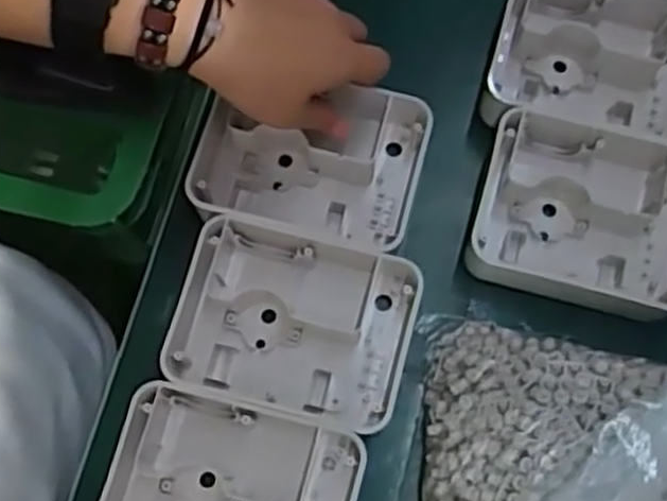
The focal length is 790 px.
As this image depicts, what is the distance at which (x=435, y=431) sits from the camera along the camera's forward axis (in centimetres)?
42.5

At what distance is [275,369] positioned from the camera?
1.502 ft

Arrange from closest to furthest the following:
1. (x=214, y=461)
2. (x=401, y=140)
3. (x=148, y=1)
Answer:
(x=148, y=1), (x=214, y=461), (x=401, y=140)

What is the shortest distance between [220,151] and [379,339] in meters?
0.15

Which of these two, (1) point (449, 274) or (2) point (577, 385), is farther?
(1) point (449, 274)

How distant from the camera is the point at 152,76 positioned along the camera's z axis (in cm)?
38.8

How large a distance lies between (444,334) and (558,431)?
0.10m

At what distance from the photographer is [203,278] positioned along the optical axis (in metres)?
0.45

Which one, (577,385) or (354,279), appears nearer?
(577,385)

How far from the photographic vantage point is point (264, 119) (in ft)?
1.31

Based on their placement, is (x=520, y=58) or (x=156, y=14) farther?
(x=520, y=58)

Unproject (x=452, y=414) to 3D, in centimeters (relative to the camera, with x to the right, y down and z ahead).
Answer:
(6.4, 8.8, 41.7)

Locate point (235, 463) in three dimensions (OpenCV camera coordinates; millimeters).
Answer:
(-56, 121, 448)

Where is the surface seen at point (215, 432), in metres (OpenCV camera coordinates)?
(-0.068, 0.105, 0.456)

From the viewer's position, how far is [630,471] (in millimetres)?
343

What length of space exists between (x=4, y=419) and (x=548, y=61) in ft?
1.25

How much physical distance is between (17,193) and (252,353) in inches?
6.06

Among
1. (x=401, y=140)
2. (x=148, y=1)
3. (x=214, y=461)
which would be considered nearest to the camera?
(x=148, y=1)

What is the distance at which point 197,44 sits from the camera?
0.35 m

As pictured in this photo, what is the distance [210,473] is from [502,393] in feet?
0.56

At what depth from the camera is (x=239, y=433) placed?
45.4 cm

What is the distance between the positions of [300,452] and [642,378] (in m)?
0.19

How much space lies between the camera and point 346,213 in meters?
0.48
